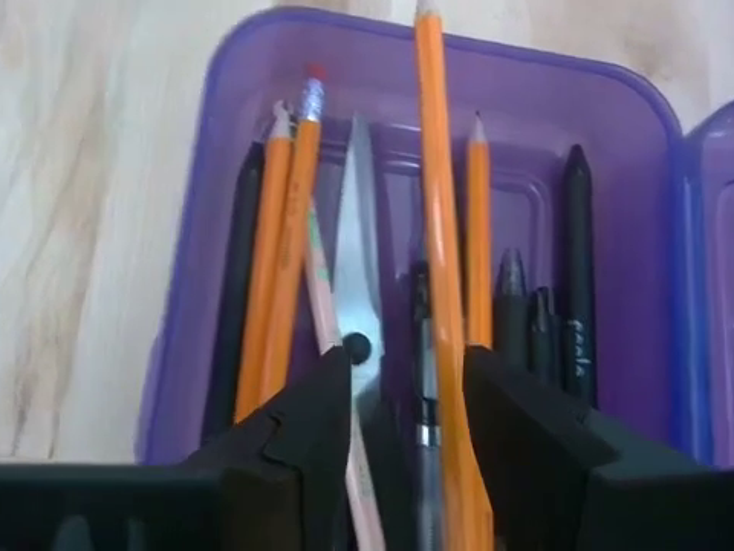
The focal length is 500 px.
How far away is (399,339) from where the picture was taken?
0.514 feet

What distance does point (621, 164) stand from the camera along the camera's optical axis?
0.539ft

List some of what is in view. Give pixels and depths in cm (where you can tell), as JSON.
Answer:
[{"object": "scissors", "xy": [357, 230], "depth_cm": 16.2}, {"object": "slanted pencil", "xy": [438, 230]}]

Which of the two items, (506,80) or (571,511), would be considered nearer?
(571,511)

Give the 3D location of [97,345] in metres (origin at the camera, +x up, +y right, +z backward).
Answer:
(-0.021, -0.082, -0.151)

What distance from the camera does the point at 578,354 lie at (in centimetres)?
15.7

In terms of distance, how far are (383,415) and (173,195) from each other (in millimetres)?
98

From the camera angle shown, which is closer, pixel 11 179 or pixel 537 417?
pixel 537 417

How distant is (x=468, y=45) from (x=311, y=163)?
5.7 centimetres

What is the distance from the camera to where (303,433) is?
0.066 metres

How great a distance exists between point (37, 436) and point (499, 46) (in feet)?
0.580

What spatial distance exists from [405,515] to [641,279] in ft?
0.331

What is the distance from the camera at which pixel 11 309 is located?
14.9 cm

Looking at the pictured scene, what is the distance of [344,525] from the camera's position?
0.137 meters

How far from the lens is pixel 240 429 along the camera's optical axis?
6.7 cm

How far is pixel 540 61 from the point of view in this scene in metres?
0.147

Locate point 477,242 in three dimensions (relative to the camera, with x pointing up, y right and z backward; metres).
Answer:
(0.010, 0.034, -0.155)
